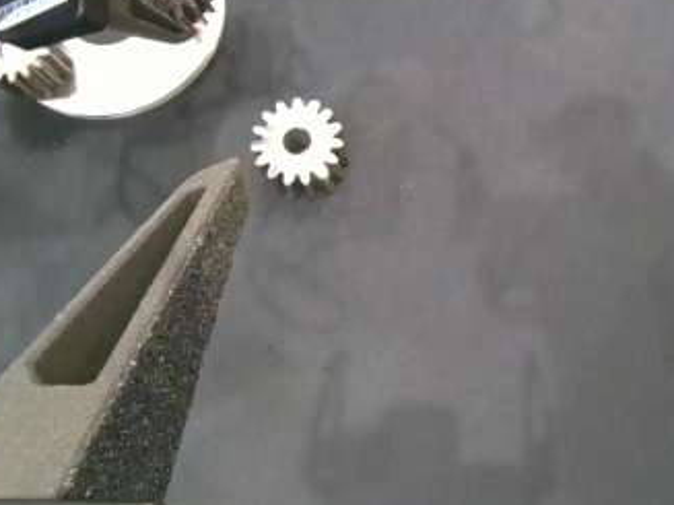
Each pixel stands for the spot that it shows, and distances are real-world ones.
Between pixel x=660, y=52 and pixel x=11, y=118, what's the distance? 39.3 cm
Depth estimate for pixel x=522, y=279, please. 36.9 cm
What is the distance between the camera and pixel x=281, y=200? 39.4 cm
